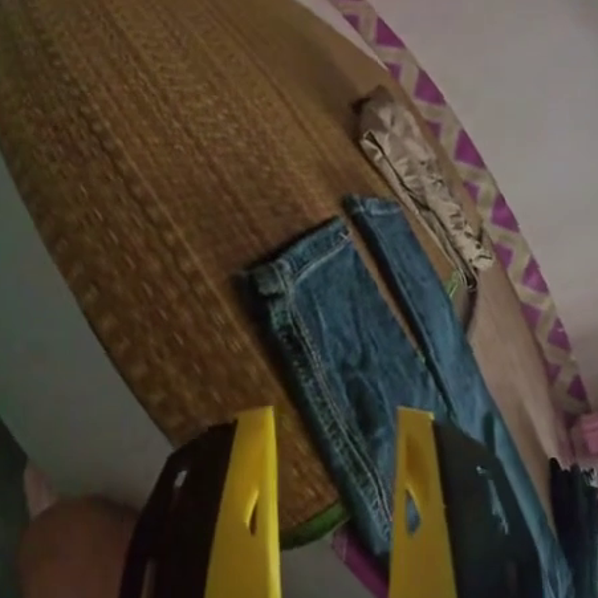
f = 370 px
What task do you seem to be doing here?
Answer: Folding or sorting clothes
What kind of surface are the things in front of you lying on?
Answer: A brown woven mat
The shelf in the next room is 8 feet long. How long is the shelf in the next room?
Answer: The shelf in the next room is 8 feet long.
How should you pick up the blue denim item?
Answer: Pinch an edge and lift slowly
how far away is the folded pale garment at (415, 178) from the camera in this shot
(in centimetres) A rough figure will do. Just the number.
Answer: 70
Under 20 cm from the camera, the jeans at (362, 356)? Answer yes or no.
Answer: no
